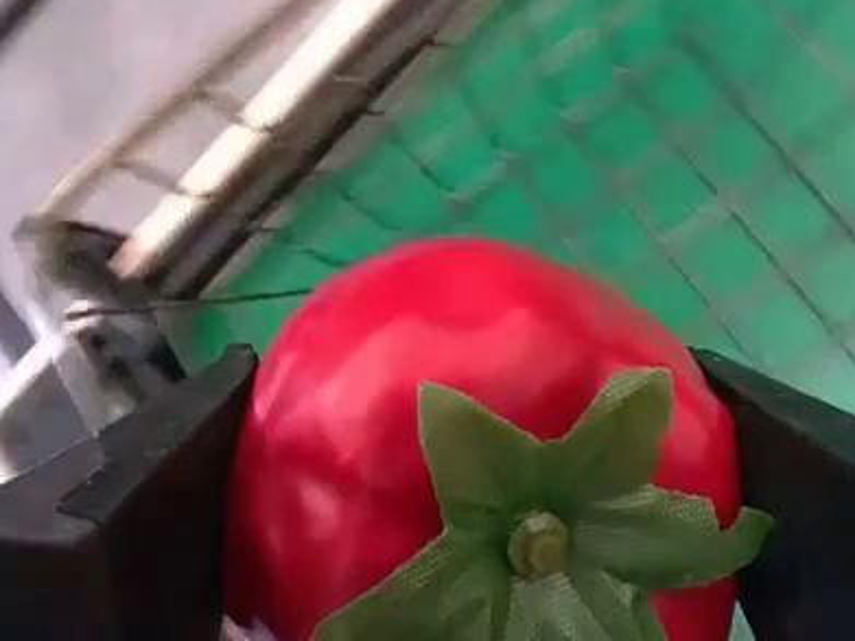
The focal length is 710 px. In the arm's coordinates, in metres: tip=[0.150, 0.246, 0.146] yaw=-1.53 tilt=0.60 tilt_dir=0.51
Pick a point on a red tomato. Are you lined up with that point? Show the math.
Red tomato: at (482, 445)
Spot straight below the gripper: (473, 377)
Offset right in the picture ~ 0.010 m
Offset up in the picture ~ -0.007 m
Picture right, in the arm's axes = (cos(yaw), sin(yaw)) = (cos(-1.53), sin(-1.53)) = (0.041, -0.999)
Picture up, in the arm's axes = (-sin(yaw), cos(yaw)) = (0.999, 0.041)
Move = offset right * picture right + offset up * picture up = 0.010 * (0.041, -0.999) + (-0.007) * (0.999, 0.041) = (-0.007, -0.010) m
Goal = tip + move = (0.150, 0.246) + (-0.007, -0.010) = (0.143, 0.236) m
Distance to move = sqrt((-0.007)**2 + (-0.010)**2) = 0.012 m
Lined up (within 0.02 m)? 0.012 < 0.02, so yes
